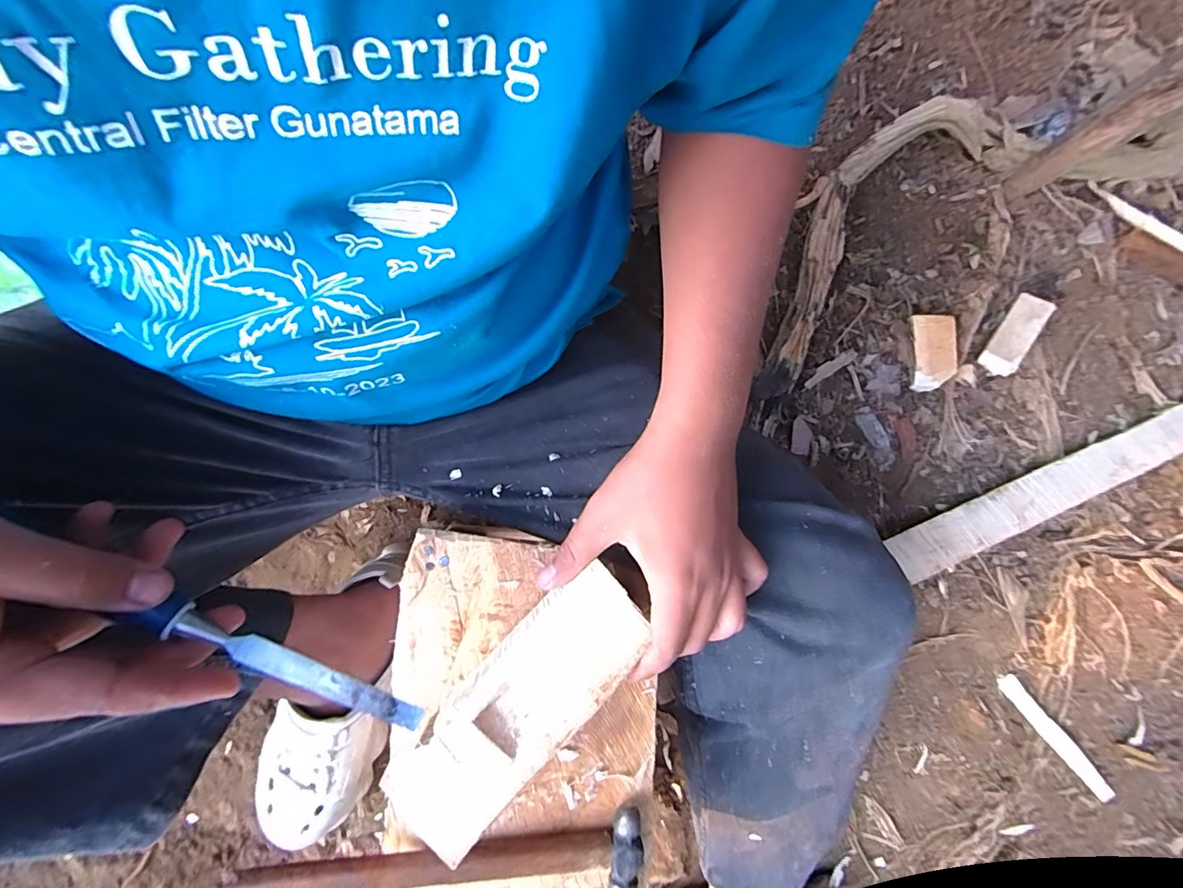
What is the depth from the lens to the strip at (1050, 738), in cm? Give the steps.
Opposite edges: (1000, 676), (1112, 800)
True size parallel to the image plane ≈ 19.0 cm
Size in the image = sqrt((1112 - 1000)^2 + (800 - 676)^2) = 167 px
Focal length ≈ 500 px
Depth = focal length * true size / size in the image = 500 * 19.0 / 167 = 56.9 cm
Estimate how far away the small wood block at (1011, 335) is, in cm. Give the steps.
Opposite edges: (1040, 298), (989, 376)
True size parallel to the image plane ≈ 10.9 cm
Size in the image = sqrt((1040 - 989)^2 + (376 - 298)^2) = 93 px
Depth = focal length * true size / size in the image = 500 * 10.9 / 93 = 58.6 cm
